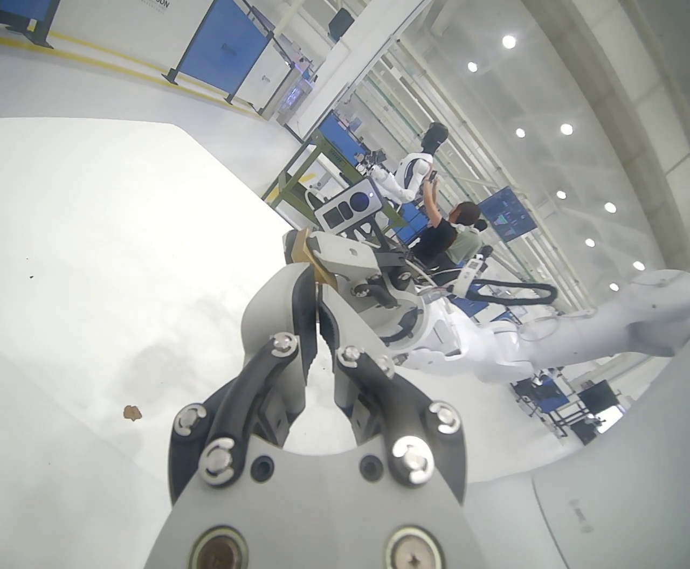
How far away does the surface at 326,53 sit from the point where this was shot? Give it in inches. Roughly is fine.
The surface at 326,53 sits about 162 in away.
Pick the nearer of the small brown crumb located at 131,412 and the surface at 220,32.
The small brown crumb located at 131,412 sits closer.
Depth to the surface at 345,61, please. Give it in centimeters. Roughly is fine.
Around 386 cm.
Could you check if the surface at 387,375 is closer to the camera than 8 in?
Yes
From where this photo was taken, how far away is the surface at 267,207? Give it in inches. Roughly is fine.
Looks like 26 in.
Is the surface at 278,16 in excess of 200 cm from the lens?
Yes
